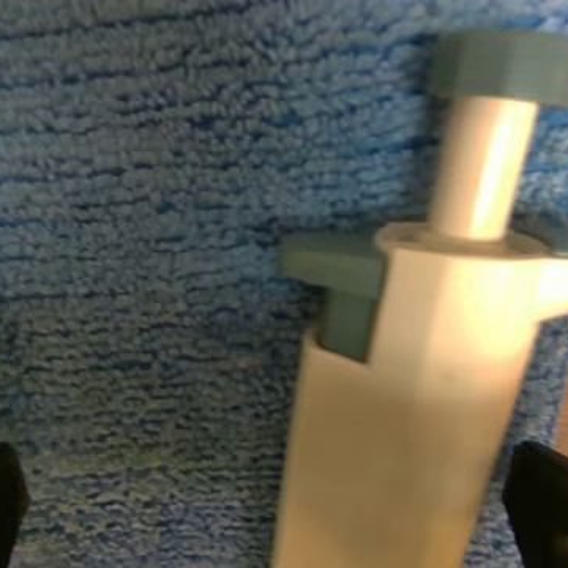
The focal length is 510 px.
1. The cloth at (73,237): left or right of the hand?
Left.
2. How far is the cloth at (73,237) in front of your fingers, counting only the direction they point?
1.1 cm.
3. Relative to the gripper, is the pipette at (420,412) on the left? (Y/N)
N.
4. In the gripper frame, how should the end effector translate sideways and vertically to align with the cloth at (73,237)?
3.2 cm left and 4.3 cm up.
